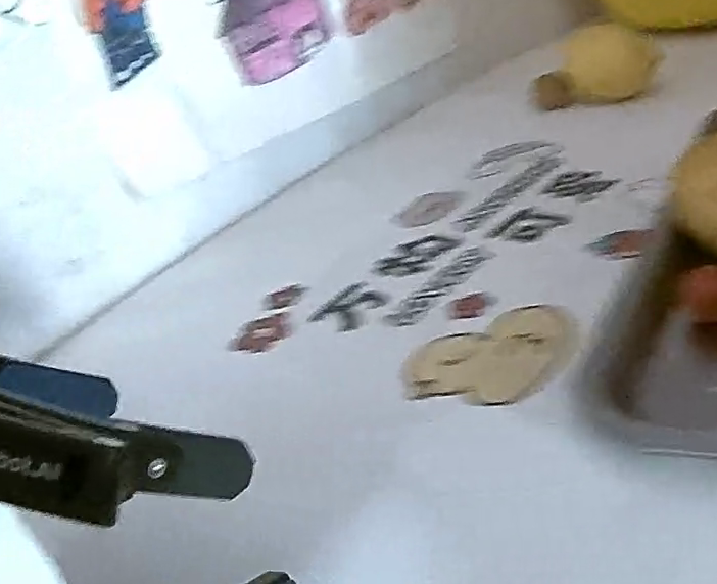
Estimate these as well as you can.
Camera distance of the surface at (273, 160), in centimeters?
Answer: 51.3 centimeters
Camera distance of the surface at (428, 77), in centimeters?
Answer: 57.9 centimeters
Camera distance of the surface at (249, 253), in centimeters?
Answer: 45.4 centimeters
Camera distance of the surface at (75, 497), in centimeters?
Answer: 16.9 centimeters
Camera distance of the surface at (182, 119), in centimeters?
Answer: 45.8 centimeters
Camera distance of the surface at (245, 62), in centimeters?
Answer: 47.5 centimeters
